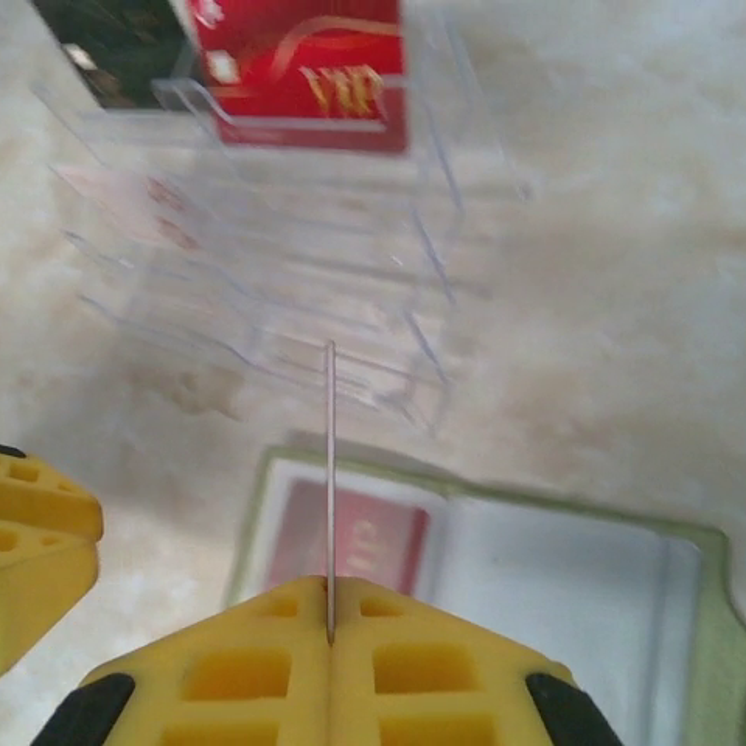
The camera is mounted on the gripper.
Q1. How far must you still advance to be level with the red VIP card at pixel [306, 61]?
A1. That'd be 5.9 in.

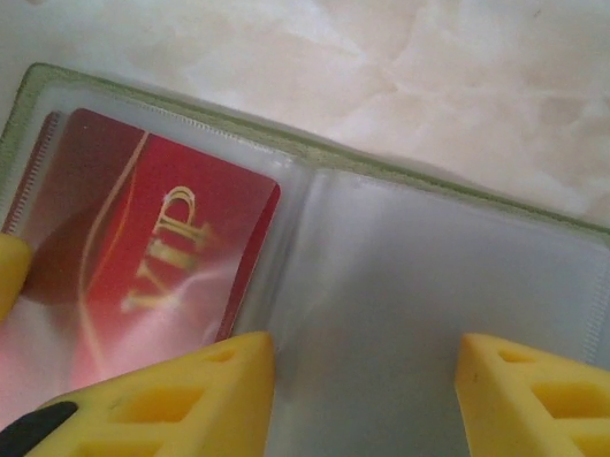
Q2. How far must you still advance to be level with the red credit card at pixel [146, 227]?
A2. That'd be 0.9 in.

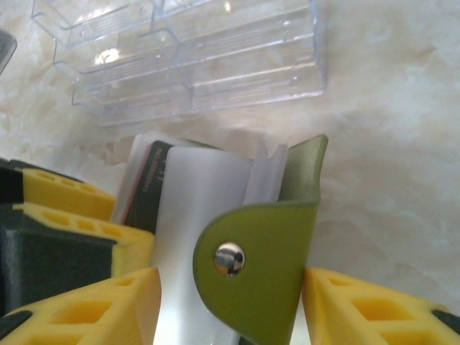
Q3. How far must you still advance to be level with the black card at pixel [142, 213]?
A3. That'd be 2.3 in.

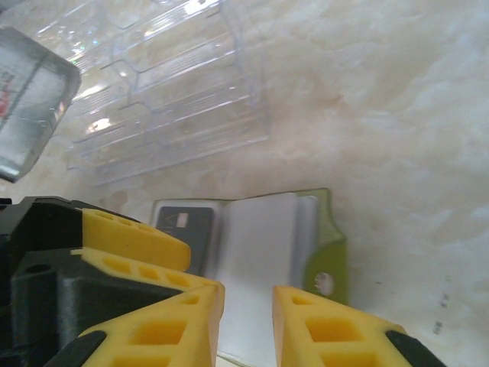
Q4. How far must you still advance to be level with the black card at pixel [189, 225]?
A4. That'd be 4.7 in.

